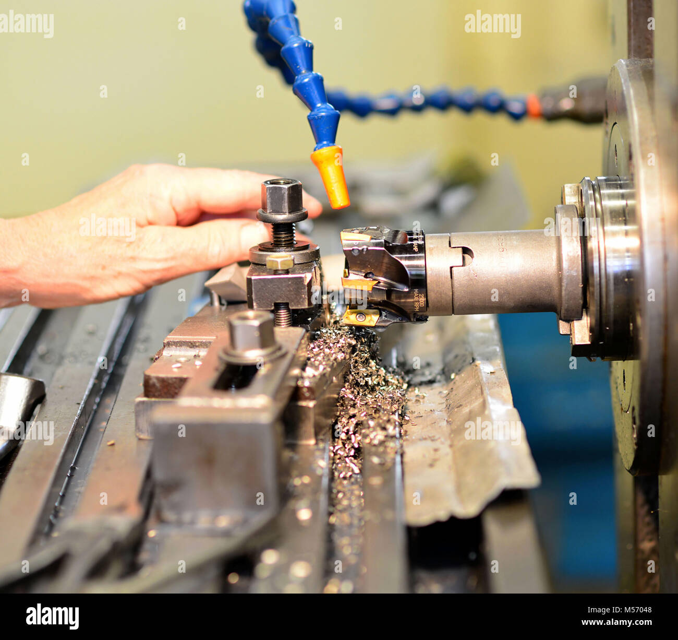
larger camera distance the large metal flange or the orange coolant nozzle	The orange coolant nozzle.
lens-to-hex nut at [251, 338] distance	44.1 centimetres.
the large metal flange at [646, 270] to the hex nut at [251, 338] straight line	16.6 centimetres.
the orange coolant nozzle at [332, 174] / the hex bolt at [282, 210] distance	4.6 centimetres.
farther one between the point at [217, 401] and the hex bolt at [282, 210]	The hex bolt at [282, 210].
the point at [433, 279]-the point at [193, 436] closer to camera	The point at [193, 436].
